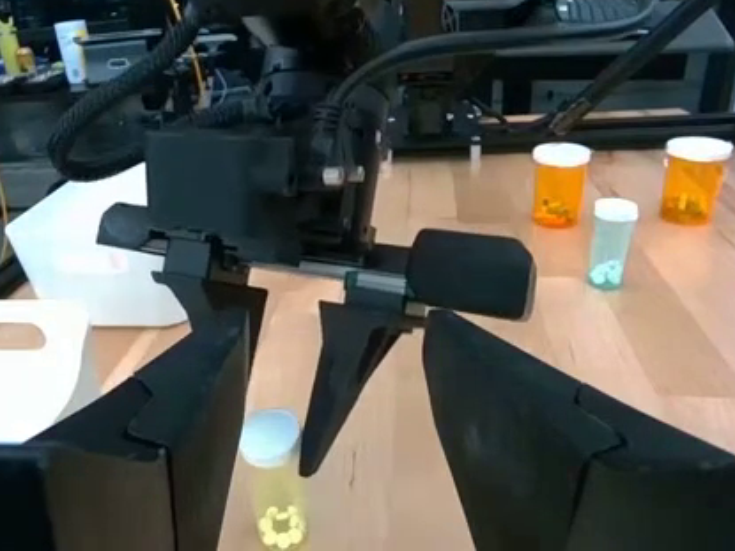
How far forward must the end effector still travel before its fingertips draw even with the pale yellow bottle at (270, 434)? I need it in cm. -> 10.5 cm
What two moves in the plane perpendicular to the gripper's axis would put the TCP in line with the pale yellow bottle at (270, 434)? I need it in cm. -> 1.8 cm left; 10.8 cm down
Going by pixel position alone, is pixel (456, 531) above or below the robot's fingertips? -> below
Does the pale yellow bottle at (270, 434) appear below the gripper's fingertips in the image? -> yes
